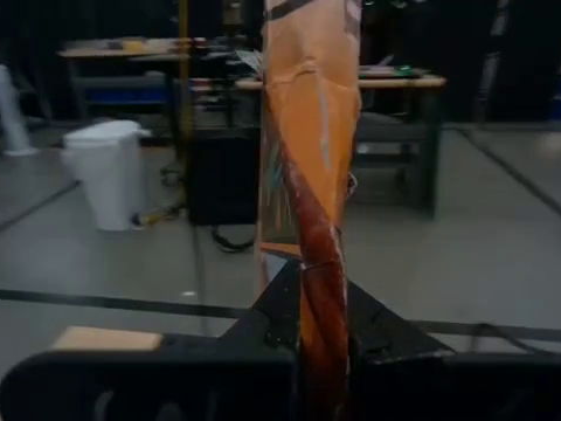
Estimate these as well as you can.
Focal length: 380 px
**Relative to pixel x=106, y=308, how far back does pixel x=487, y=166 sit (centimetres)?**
Approximately 178 centimetres.

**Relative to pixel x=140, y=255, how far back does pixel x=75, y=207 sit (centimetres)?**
Approximately 60 centimetres.

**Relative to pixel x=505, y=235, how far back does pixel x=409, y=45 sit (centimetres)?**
Approximately 180 centimetres.

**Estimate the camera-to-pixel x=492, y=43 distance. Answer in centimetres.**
Pixel x=492, y=43 sits about 411 centimetres away.

